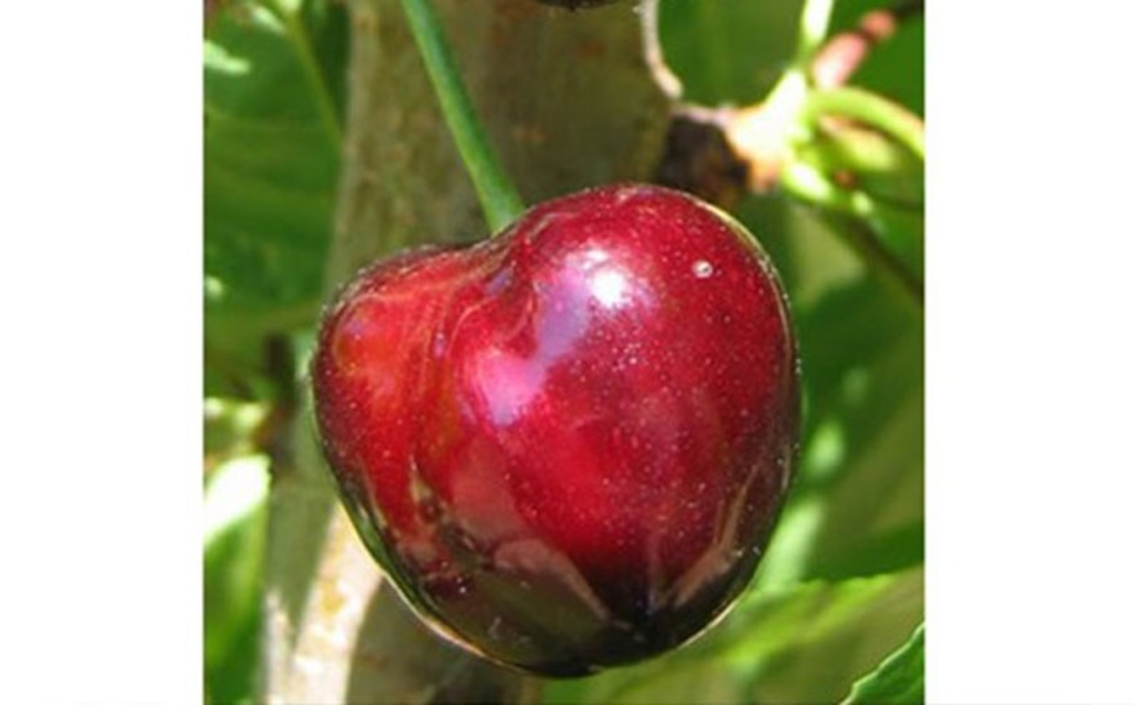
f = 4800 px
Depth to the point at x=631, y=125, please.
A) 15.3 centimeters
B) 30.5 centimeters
B) 30.5 centimeters
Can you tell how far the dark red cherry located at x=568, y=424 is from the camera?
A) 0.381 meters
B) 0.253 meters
B) 0.253 meters
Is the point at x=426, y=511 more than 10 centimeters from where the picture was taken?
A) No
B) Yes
B) Yes
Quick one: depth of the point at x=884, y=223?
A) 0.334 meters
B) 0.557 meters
A) 0.334 meters
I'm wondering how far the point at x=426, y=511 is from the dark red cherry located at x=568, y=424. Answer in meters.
0.010 meters
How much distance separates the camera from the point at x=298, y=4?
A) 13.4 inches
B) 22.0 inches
A) 13.4 inches
